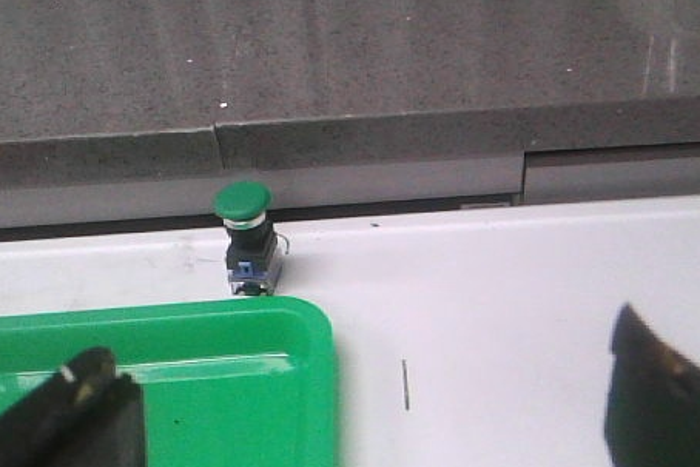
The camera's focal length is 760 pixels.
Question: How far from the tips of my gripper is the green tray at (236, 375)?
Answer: 0.367 m

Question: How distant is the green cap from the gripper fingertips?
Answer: 0.388 m

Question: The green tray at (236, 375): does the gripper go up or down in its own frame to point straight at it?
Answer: down

